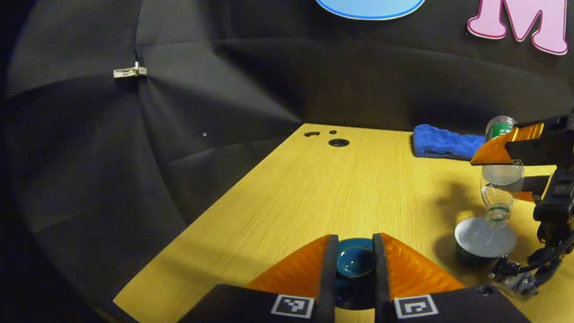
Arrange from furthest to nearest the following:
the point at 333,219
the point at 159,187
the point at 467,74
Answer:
the point at 159,187
the point at 467,74
the point at 333,219

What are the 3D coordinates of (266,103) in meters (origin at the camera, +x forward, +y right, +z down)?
(0.692, -0.068, -0.195)

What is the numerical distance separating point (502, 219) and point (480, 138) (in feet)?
1.560

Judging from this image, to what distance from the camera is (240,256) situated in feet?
0.910

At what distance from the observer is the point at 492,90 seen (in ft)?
1.416

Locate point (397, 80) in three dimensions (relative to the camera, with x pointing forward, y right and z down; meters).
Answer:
(0.529, 0.280, -0.237)

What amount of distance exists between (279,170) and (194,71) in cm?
41.7

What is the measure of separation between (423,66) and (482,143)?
0.304 meters

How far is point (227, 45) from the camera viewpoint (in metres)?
0.602

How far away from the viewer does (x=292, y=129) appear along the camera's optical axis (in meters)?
0.742

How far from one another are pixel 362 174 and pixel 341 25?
40.9cm

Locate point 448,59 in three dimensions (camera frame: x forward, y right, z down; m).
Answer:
(0.433, 0.393, -0.286)

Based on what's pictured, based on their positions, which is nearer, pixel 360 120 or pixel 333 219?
pixel 333 219

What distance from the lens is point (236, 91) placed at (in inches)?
26.22

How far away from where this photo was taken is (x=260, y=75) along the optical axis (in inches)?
25.36

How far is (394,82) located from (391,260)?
1.859ft

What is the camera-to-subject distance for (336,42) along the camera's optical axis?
514mm

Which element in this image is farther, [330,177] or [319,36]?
[319,36]

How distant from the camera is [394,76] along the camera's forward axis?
1.715 feet

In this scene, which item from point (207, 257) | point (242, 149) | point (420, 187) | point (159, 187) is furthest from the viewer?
point (242, 149)

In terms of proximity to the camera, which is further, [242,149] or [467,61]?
[242,149]

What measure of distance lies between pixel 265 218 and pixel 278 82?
0.458 m

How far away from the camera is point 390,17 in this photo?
1.361 feet
